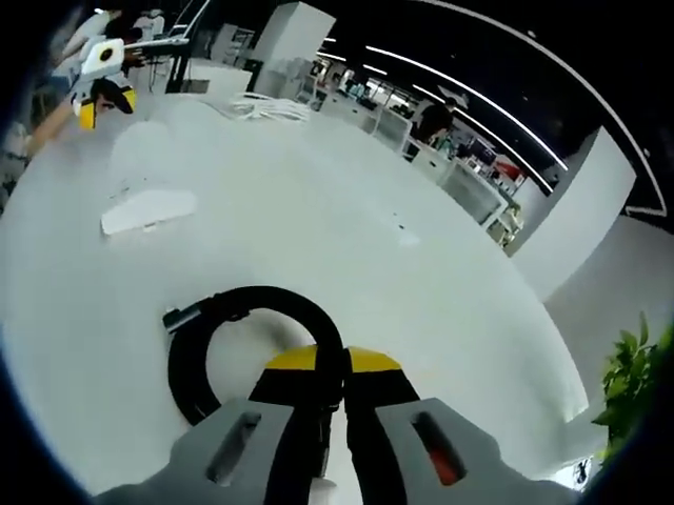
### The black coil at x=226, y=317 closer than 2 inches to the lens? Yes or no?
No

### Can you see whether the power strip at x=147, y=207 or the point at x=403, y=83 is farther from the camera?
point at x=403, y=83

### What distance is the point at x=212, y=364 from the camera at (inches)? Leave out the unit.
4.4

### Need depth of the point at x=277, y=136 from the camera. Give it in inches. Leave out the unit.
16.1

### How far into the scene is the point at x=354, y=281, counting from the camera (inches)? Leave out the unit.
8.7

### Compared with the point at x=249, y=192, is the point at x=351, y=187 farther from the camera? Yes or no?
Yes

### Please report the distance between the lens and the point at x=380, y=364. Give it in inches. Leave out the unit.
3.4

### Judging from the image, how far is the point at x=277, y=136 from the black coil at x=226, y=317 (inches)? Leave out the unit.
16.0

